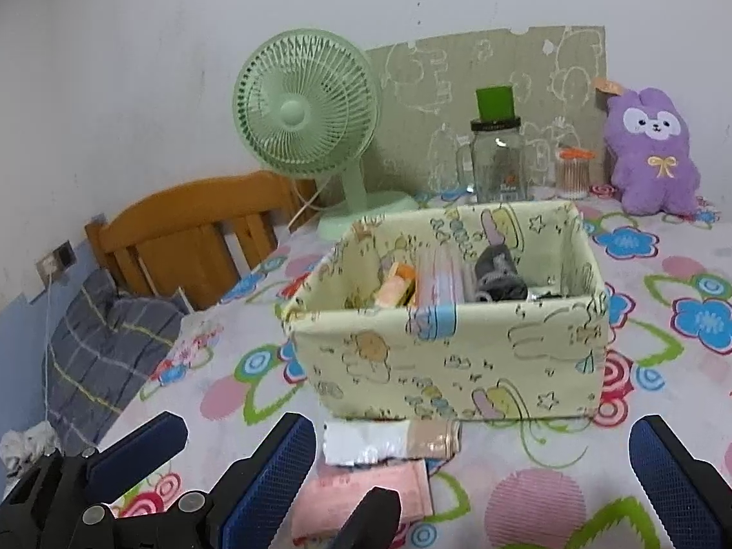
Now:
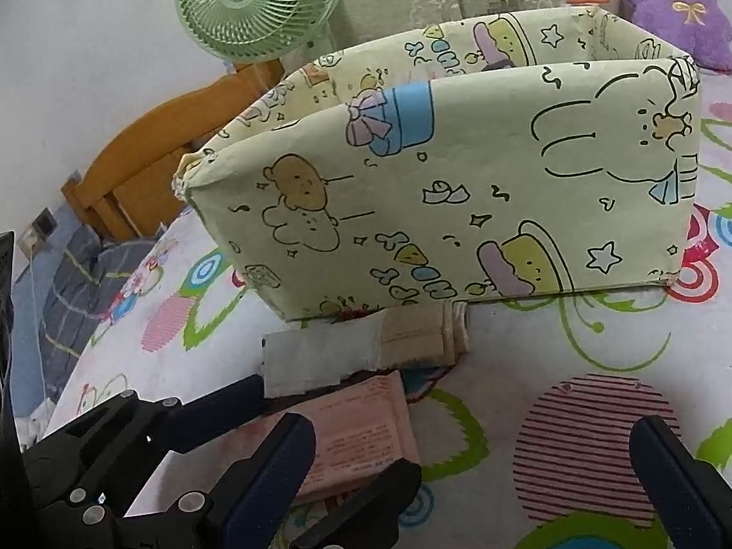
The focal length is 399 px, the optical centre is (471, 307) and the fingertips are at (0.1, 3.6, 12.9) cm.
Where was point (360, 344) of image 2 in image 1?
[391, 440]
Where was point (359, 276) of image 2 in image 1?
[396, 399]
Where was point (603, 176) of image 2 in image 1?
[548, 358]
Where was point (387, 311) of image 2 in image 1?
[411, 422]
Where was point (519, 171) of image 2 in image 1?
[500, 354]
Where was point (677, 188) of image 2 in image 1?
[593, 364]
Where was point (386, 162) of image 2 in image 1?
[426, 343]
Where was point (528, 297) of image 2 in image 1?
[501, 420]
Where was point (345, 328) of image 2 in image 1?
[380, 428]
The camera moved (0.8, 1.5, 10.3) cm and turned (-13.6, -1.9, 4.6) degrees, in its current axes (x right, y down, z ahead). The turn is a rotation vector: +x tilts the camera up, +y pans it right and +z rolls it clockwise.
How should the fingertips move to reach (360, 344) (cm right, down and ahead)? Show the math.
In image 1: (391, 440)
Lens distortion: small
With the camera's turn undone = (391, 440) rotated by (13.6, 1.9, -4.6) degrees = (415, 345)
Parallax in x = 415 − 360 = 55 px
Pixels from centre = 415 − 471 = -56 px
Depth = (focal length × move right − pixels from centre × move ahead) / parallax = (399 × 0.8 − (-56) × 10.3) / 55 = (319.2 − (-576.8)) / 55 = 896 / 55 = 16.3 cm
Right of the camera ≈ -4.7 cm
Down from the camera ≈ 1.6 cm
Offset = (right, down, depth) − fingertips = (-4.7, 1.6, 16.3) − (0.1, 3.6, 12.9) = (-4.8, -2.0, 3.4) cm
Between the fingers? no
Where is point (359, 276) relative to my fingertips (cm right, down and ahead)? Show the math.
In image 1: (396, 399)
Lens distortion: small
With the camera's turn undone = (396, 399) rotated by (13.6, 1.9, -4.6) degrees = (415, 308)
Parallax in x = 415 − 359 = 56 px
Pixels from centre = 415 − 471 = -56 px
Depth = (focal length × move right − pixels from centre × move ahead) / parallax = (399 × 0.8 − (-56) × 10.3) / 56 = (319.2 − (-576.8)) / 56 = 896 / 56 = 16.0 cm
Right of the camera = (x − centre x) × depth / focal length = (359 − 471) × 16.0 / 399 = -4.5 cm
Down from the camera = (y − centre y) × depth / focal length = (276 − 307) × 16.0 / 399 = -1.2 cm
Offset = (right, down, depth) − fingertips = (-4.5, -1.2, 16.0) − (0.1, 3.6, 12.9) = (-4.6, -4.8, 3.1) cm
Between the fingers? no
